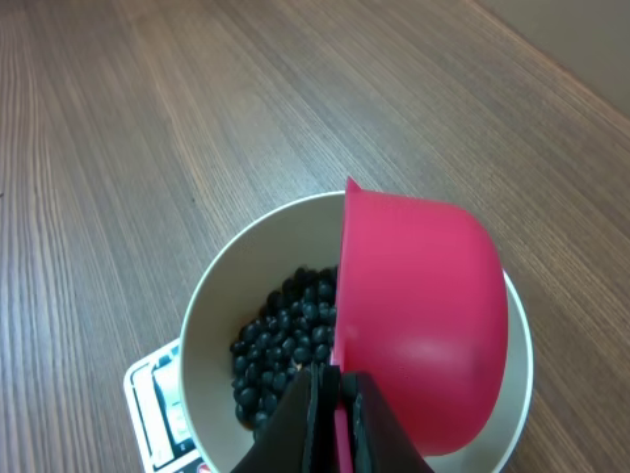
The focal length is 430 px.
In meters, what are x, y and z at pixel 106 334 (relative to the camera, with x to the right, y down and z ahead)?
(-0.159, 0.075, 0.334)

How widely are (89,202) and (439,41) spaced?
1.291ft

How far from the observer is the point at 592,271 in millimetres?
306

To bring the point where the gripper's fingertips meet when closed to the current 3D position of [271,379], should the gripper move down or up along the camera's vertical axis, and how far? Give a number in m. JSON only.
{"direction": "down", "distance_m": 0.044}

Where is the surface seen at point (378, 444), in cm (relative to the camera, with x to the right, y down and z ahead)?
(0.9, 3.1, 6.2)

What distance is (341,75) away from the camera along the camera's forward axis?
45.0cm

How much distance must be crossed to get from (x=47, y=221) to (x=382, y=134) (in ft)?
1.049

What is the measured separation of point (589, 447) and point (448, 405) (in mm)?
210

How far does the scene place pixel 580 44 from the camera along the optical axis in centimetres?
42.3

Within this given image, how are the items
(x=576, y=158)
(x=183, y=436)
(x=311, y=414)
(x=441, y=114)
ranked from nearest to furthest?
1. (x=311, y=414)
2. (x=183, y=436)
3. (x=576, y=158)
4. (x=441, y=114)

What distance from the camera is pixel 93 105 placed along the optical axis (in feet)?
1.558

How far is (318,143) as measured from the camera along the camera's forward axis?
405 mm

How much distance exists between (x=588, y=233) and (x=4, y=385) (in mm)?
459

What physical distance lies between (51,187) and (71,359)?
0.183 meters

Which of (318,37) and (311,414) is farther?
(318,37)

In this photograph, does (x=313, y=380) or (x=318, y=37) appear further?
(x=318, y=37)

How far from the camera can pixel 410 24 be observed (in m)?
0.480

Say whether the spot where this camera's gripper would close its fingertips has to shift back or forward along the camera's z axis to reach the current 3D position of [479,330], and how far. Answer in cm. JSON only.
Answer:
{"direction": "forward", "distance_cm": 1.8}

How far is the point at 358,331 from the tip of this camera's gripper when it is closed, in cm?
2.1

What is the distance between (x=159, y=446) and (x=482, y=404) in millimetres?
230

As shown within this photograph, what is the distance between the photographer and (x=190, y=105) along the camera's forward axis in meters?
0.455

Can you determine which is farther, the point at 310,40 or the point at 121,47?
the point at 121,47

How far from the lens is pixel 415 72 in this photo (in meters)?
0.437

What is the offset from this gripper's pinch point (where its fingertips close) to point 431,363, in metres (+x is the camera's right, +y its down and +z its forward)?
(0.026, -0.001, 0.016)

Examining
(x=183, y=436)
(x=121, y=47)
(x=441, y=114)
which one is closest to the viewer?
(x=183, y=436)

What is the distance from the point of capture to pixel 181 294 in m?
0.343

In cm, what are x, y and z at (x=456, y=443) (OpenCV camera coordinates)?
(4.0, 5.8, 11.8)
